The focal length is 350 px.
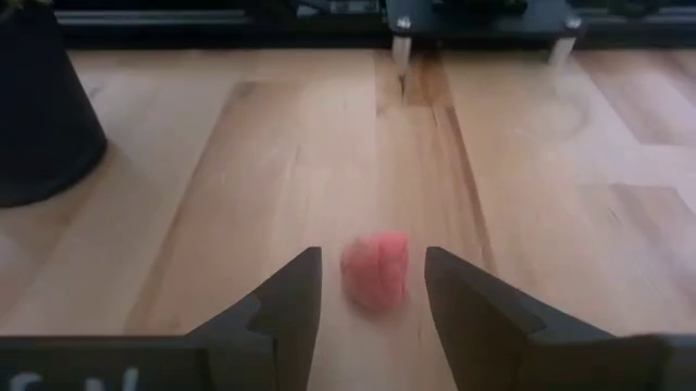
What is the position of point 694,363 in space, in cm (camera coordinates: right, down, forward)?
(3.5, 1.7, 3.5)

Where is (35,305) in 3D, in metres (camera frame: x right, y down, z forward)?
(-0.118, 0.041, 0.132)

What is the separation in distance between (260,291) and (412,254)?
83 millimetres

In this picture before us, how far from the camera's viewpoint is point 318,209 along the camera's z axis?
0.526ft

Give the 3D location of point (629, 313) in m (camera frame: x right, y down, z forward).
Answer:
(0.102, 0.042, 0.126)

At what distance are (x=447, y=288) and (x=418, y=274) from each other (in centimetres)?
5.0

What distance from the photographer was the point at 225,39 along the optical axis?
10.17 inches

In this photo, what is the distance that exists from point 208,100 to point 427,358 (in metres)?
0.19

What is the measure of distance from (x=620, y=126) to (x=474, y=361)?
188mm

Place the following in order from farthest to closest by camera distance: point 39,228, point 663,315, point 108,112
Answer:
1. point 108,112
2. point 39,228
3. point 663,315

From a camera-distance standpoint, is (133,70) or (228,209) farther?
(133,70)

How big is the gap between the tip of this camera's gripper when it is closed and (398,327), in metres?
0.03

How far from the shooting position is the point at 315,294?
91 mm

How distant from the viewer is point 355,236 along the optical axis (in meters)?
0.15

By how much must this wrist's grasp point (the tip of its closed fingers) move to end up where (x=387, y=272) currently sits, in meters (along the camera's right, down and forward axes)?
(0.004, 0.008, 0.014)

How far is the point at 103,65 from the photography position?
25.0cm

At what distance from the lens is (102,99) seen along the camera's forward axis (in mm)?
222

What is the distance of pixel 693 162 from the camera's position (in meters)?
0.17

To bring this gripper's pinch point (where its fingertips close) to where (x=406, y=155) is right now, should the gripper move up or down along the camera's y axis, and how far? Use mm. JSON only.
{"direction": "up", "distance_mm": 40}

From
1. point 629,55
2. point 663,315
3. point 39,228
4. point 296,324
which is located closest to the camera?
point 296,324

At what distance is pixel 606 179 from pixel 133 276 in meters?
0.22

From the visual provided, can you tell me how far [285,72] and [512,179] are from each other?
0.16m

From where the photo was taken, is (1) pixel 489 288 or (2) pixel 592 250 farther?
(2) pixel 592 250

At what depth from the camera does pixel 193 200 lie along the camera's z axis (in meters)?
0.17

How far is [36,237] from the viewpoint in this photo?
15.4 cm

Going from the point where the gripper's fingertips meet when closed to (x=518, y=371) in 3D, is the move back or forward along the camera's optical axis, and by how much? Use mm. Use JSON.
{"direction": "back", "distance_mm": 49}

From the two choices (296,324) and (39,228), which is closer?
(296,324)
